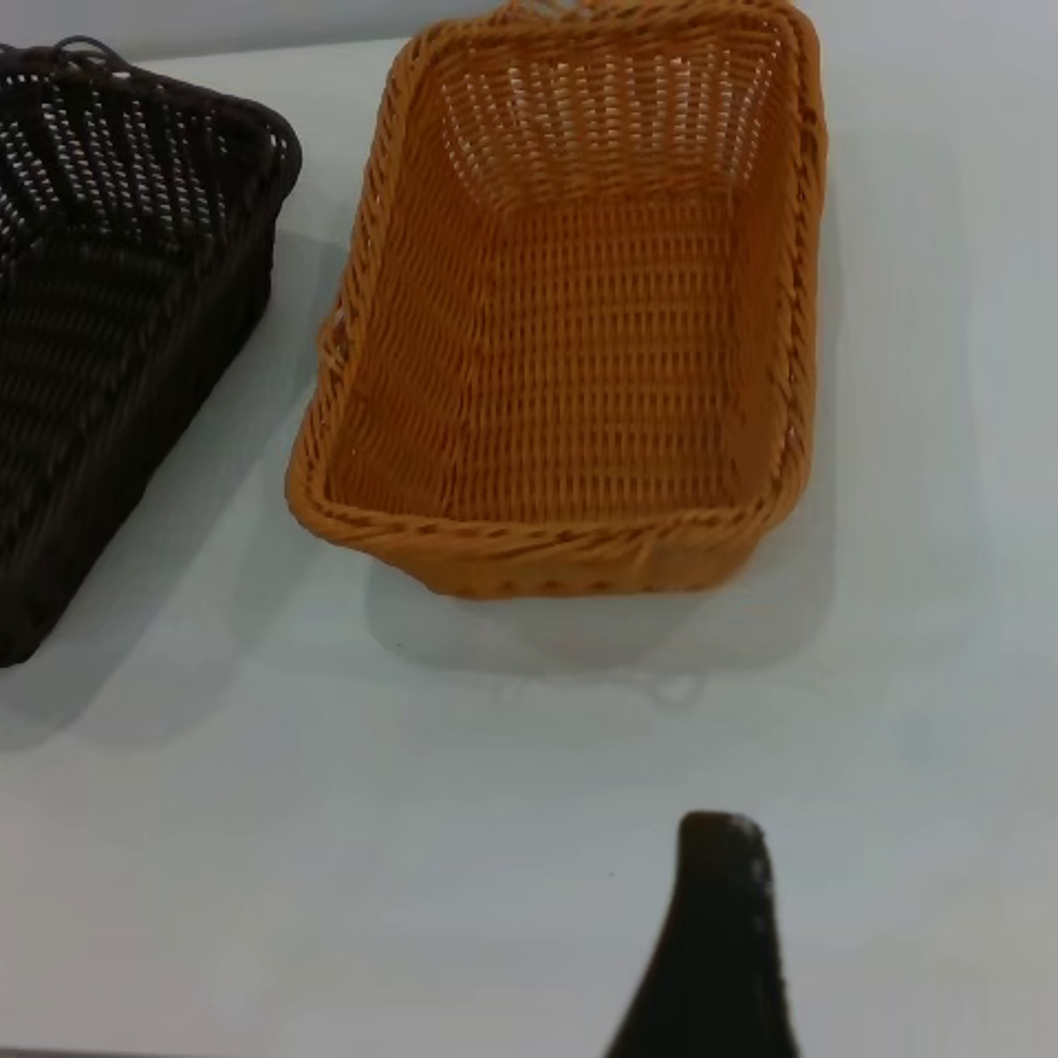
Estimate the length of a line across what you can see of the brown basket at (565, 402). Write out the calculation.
True size ≈ 19.2 cm
Edge pixels: (342, 286), (813, 306)
Apparent size = √((813 − 342)² + (306 − 286)²) = 471 px
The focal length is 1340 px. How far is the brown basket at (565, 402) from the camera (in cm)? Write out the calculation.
Distance = focal length × true size ÷ apparent size = 1340 × 19.2 ÷ 471 = 54.6 cm
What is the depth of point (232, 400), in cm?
64.8
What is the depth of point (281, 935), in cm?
49.9
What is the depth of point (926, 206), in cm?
63.7
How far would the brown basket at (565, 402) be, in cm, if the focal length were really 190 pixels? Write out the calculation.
Distance = focal length × true size ÷ apparent size = 190 × 19.2 ÷ 471 = 7.7 cm
